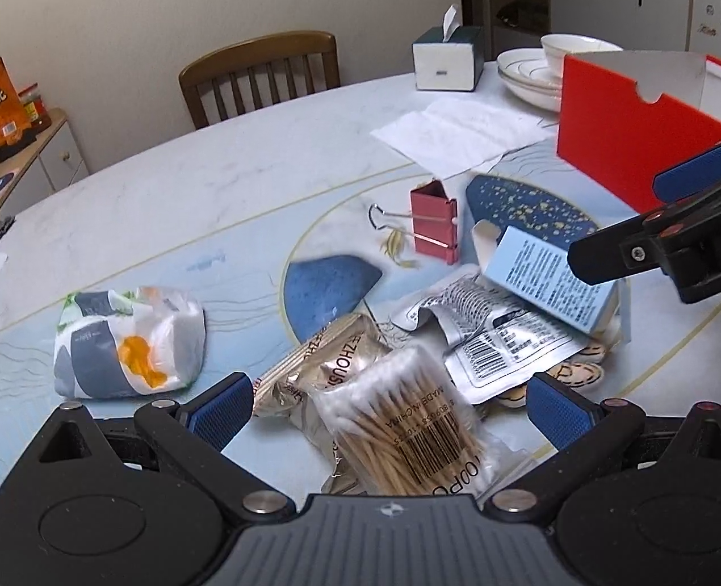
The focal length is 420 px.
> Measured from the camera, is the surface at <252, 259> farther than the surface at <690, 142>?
Yes.
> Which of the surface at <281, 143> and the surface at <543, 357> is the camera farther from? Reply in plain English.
The surface at <281, 143> is further.
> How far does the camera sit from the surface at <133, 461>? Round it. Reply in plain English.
8 cm from the camera.
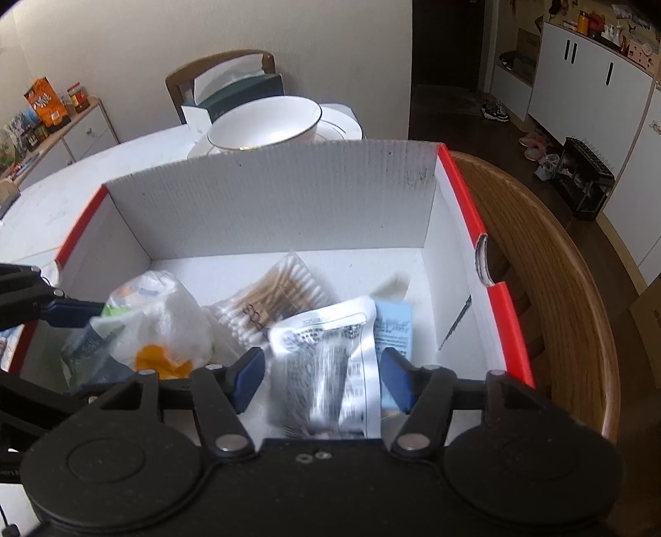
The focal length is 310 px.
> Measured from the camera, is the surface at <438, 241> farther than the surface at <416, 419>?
Yes.
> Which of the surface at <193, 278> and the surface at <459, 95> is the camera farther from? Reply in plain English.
The surface at <459, 95> is further.
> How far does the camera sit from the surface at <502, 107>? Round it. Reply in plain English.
194 cm from the camera.
